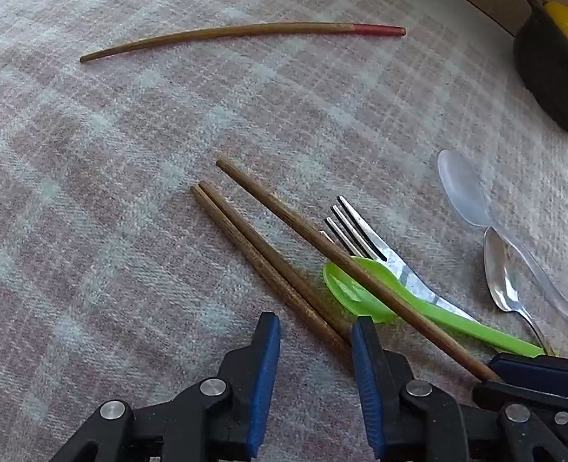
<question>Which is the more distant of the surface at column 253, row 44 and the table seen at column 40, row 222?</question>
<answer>The surface at column 253, row 44 is the farther one.</answer>
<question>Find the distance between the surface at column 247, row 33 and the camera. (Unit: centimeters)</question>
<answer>It's roughly 17.5 centimeters from the lens.</answer>
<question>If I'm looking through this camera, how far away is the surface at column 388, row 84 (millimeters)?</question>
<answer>Roughly 188 millimeters.</answer>
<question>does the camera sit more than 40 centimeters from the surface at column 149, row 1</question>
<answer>no</answer>
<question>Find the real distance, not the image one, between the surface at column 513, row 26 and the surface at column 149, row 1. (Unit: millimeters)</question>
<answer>Best guess: 414 millimeters.</answer>
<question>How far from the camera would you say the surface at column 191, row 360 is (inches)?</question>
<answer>4.5 inches, roughly.</answer>
